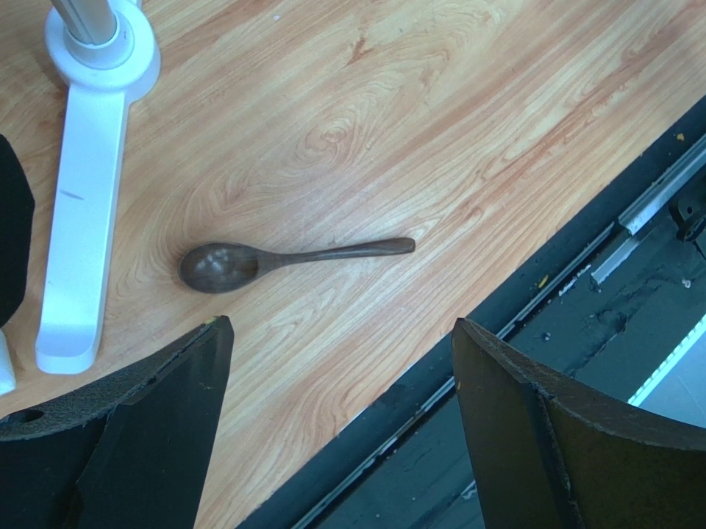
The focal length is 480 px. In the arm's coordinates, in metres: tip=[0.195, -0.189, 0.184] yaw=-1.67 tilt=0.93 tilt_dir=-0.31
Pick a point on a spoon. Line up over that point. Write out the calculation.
Spoon: at (220, 265)
Spot straight below the gripper: (269, 303)
Error right in the image ~ -0.033 m
Error up in the image ~ 0.024 m
Image right, in the arm's axes = (cos(yaw), sin(yaw)) = (cos(-1.67), sin(-1.67)) = (-0.099, -0.995)
Image up, in the arm's axes = (-sin(yaw), cos(yaw)) = (0.995, -0.099)
Move = error right * image right + error up * image up = -0.033 * (-0.099, -0.995) + 0.024 * (0.995, -0.099) = (0.027, 0.030) m
Target = tip + move = (0.195, -0.189) + (0.027, 0.030) = (0.222, -0.159) m
Distance to move = sqrt(0.027**2 + 0.030**2) = 0.040 m
Lined up to begin with (within 0.02 m)? 0.040 >= 0.02, so no
